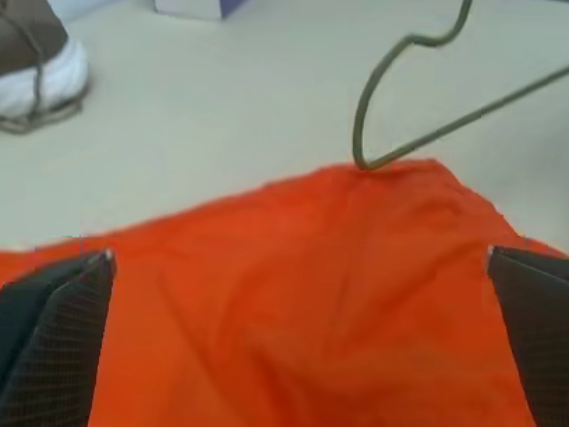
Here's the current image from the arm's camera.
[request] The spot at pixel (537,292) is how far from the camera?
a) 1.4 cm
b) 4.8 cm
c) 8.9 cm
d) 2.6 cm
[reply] c) 8.9 cm
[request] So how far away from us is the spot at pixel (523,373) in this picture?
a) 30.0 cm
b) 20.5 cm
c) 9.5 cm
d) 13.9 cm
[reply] c) 9.5 cm
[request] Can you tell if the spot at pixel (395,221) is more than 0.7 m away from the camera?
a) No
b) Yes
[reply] a) No
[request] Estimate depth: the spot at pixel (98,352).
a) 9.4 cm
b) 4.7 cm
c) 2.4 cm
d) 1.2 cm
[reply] a) 9.4 cm
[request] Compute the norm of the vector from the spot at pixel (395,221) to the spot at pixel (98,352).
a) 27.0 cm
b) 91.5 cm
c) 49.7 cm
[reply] a) 27.0 cm
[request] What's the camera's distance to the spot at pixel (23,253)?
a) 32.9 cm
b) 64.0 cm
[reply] a) 32.9 cm
